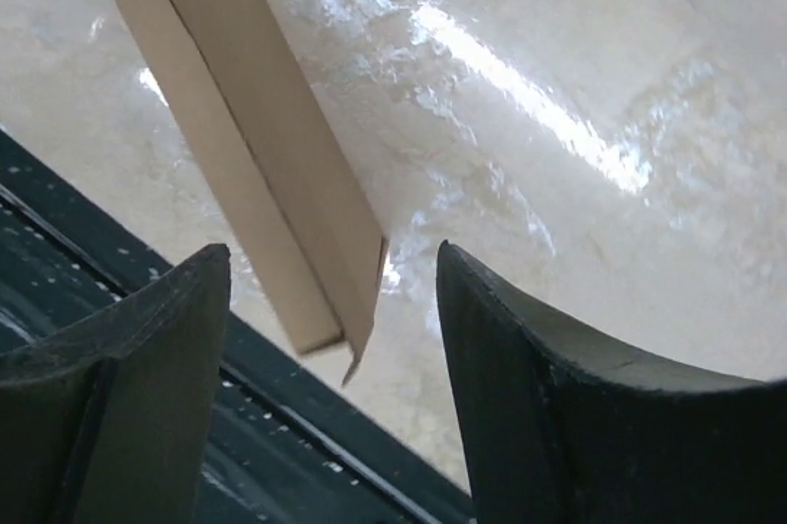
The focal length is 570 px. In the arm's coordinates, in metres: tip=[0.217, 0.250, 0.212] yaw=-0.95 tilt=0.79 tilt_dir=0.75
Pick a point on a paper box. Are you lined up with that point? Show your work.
Paper box: at (215, 78)
Going straight down, the gripper lands at: (375, 185)
Error right in the picture ≈ -0.046 m
Error up in the picture ≈ 0.050 m
Picture right, in the arm's axes = (cos(yaw), sin(yaw)) = (cos(-0.95), sin(-0.95)) = (0.582, -0.813)
Picture up, in the arm's axes = (-sin(yaw), cos(yaw)) = (0.813, 0.582)
Move = error right × picture right + error up × picture up = -0.046 × (0.582, -0.813) + 0.050 × (0.813, 0.582) = (0.014, 0.066) m
Goal = tip + move = (0.217, 0.250) + (0.014, 0.066) = (0.231, 0.316) m
Length of the move = √(0.014² + 0.066²) = 0.067 m
Lined up (within 0.02 m)? 0.067 ≥ 0.02, so no
